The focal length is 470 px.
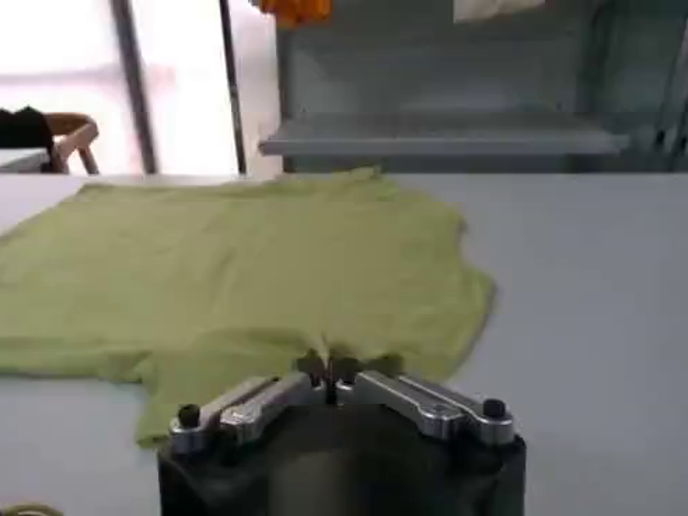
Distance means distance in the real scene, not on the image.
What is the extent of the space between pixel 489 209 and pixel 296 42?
1162mm

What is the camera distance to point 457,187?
619 millimetres

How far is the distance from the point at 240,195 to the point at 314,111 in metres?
1.024

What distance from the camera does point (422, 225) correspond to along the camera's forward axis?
1.625ft

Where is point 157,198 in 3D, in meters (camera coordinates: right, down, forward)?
(-0.252, -0.080, 0.613)

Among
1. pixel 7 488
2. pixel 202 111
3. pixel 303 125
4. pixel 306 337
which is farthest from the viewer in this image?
pixel 202 111

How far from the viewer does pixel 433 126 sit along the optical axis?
4.279 ft

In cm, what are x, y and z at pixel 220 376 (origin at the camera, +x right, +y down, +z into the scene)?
(-7.6, 7.3, 28.0)

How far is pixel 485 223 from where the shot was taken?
500 mm

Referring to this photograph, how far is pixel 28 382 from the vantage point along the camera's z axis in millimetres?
280

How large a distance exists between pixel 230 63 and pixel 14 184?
0.555 meters

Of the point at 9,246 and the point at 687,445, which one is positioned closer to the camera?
the point at 687,445

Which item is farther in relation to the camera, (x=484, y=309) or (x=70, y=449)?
(x=484, y=309)

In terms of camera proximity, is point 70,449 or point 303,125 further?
point 303,125

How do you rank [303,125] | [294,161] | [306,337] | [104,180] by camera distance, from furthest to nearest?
[294,161]
[303,125]
[104,180]
[306,337]

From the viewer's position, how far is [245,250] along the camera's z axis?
454 millimetres

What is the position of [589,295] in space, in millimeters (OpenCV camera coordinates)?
(185, 28, 361)

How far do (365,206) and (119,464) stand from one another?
1.304ft

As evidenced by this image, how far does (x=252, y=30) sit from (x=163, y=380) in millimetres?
1610

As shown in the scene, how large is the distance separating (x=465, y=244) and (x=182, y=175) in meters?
0.481

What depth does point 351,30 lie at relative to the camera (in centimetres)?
143.1

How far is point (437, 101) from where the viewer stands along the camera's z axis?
4.884 ft

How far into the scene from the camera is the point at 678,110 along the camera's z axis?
3.295ft
